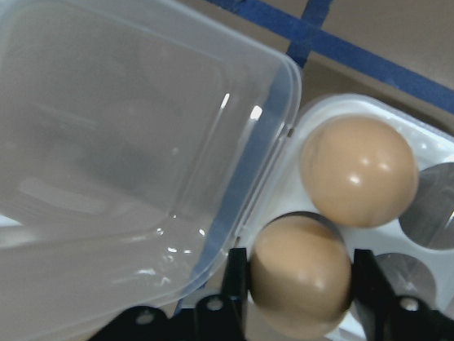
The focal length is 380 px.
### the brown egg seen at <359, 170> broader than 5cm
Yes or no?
no

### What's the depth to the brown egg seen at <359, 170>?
12.1cm

